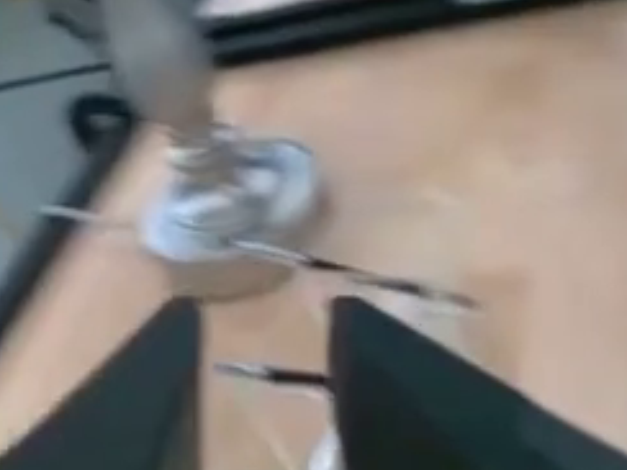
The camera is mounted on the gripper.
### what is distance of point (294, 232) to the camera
52.7 centimeters

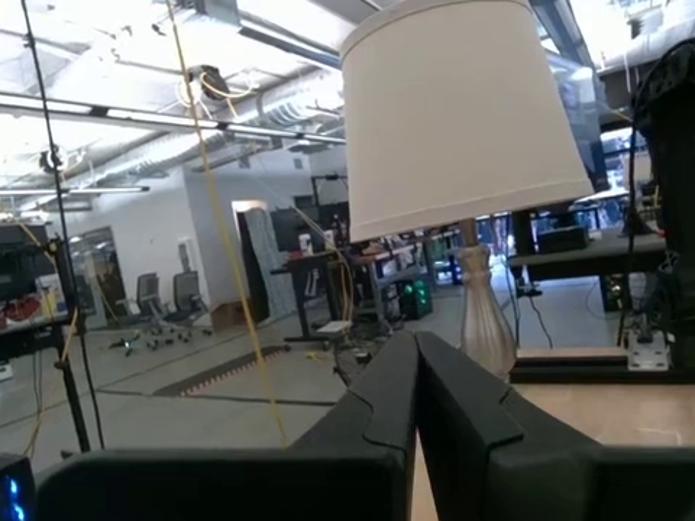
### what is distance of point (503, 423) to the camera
6.2 centimeters

